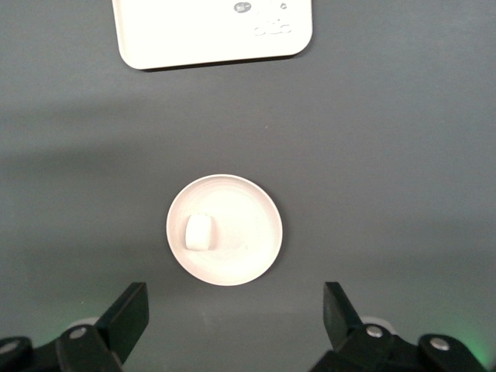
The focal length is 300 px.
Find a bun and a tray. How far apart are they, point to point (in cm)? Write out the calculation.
Bun: pixel (201, 232), depth: about 49.2 cm
Tray: pixel (202, 35), depth: about 47.2 cm
Offset across the image: about 31.6 cm
Depth offset = 49.2 - 47.2 = 2.0 cm
Straight-line distance = sqrt(offset across the image^2 + depth offset^2) = sqrt(31.6^2 + 2.0^2) = 31.7 cm
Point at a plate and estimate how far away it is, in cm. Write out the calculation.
Location: (239, 248)
Edge pixels: (166, 230), (282, 230)
Span in the image = 282 - 166 = 116 px
Physical span: about 19.8 cm
Distance = focal length * physical span / span in the image = 300 * 19.8 / 116 = 51.2 cm
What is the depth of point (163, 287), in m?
0.564
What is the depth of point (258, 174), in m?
0.511
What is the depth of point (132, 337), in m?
0.134
